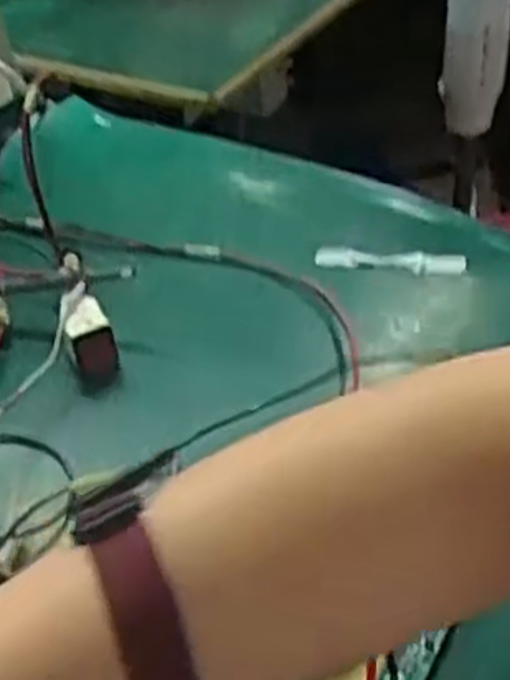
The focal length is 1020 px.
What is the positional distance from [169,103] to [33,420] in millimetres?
398

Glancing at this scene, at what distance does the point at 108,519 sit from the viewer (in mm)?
310

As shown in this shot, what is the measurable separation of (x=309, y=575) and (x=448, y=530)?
0.045 meters

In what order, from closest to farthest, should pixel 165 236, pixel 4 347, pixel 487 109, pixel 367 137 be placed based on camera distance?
pixel 4 347 < pixel 165 236 < pixel 487 109 < pixel 367 137

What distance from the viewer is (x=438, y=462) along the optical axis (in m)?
0.309

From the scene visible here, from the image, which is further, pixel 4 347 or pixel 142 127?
pixel 142 127

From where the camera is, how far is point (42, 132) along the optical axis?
2.617 feet

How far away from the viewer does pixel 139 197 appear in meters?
0.772

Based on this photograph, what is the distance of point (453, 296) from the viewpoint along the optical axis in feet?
2.089

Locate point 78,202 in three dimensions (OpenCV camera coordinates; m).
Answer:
(-0.137, -0.106, 0.792)

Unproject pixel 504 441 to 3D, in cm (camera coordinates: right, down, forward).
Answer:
(7.7, 3.2, 31.4)

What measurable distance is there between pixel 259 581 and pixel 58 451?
0.283 metres

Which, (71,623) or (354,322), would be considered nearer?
(71,623)

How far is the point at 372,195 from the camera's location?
2.265 feet

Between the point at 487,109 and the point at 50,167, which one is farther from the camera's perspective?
the point at 487,109

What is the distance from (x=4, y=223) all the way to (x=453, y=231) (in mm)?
307

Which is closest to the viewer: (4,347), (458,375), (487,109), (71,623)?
(71,623)

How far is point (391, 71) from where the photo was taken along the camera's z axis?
46.75 inches

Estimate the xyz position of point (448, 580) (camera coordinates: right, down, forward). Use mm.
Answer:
(61, 75, 316)

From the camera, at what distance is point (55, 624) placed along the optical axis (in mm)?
283

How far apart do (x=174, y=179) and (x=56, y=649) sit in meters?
0.515

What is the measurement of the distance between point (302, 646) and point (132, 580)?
0.060m

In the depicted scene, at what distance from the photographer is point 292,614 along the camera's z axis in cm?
30.5
